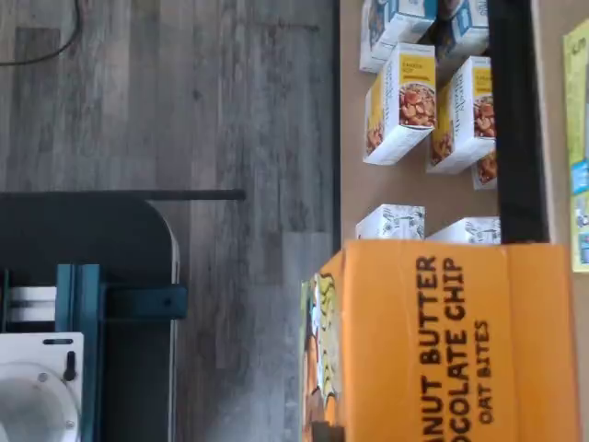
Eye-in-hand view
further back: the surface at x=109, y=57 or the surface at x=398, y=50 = surface at x=109, y=57
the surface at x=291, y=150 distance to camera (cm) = 108.5
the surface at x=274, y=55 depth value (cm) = 111.6
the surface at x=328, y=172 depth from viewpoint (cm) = 108.9
